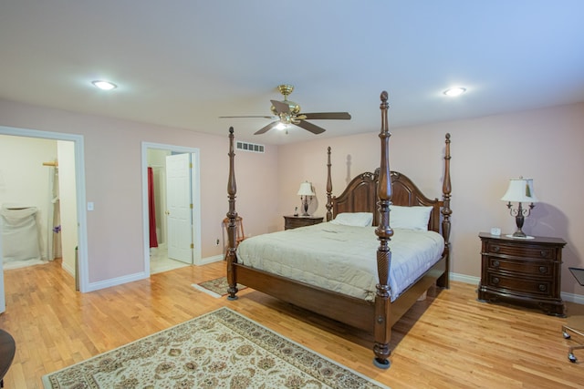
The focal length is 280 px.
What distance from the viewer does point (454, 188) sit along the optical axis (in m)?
4.12

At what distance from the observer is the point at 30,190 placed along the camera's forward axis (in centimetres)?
526

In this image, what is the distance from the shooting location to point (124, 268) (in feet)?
13.5

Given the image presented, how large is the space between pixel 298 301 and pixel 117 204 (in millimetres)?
3027

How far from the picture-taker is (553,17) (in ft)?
5.29

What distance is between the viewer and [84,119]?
3672 millimetres

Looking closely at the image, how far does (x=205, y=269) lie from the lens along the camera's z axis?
479 cm

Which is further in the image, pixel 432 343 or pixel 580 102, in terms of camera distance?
pixel 580 102

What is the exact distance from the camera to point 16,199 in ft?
16.9

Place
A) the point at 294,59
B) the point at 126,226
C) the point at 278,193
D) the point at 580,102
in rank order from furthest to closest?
the point at 278,193
the point at 126,226
the point at 580,102
the point at 294,59

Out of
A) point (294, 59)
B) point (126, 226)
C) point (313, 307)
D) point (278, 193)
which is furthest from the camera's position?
point (278, 193)

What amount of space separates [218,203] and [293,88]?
3216 millimetres

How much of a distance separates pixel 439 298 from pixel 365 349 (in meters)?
1.70

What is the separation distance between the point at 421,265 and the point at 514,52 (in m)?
2.03

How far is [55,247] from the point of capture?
5.40m

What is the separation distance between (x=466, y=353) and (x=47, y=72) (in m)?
4.29

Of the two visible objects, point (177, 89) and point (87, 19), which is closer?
point (87, 19)

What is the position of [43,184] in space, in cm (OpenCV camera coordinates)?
(-486, -20, 539)

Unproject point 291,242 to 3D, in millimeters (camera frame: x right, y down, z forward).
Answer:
(-5, 556, 3170)

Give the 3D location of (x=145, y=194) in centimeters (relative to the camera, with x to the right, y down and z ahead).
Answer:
(-228, 0, 430)

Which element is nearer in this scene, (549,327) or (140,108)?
(549,327)

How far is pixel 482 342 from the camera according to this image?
2.50 metres

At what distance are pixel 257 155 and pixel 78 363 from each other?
4469 mm
